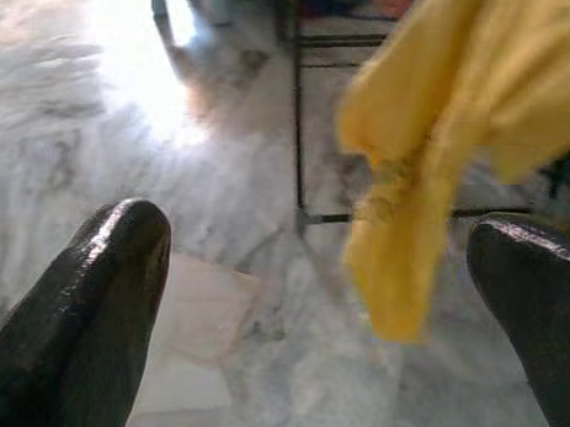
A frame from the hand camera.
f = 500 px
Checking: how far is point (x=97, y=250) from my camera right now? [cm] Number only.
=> 7.6
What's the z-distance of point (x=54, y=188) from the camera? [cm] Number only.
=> 116.1
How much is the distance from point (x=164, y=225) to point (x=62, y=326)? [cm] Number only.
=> 3.8
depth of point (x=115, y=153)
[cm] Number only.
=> 124.7
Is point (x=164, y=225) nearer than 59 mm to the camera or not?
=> no
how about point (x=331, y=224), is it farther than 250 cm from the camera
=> no
